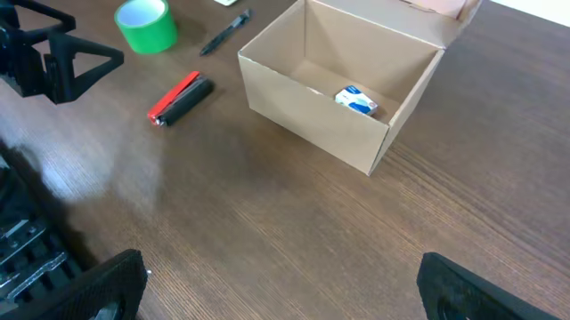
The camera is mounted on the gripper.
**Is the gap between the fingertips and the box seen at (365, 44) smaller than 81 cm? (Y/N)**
Y

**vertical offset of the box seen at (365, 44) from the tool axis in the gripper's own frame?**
up: 5.2 cm

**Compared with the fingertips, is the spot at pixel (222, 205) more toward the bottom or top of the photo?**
top

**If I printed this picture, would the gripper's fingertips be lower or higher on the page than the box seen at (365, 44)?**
lower

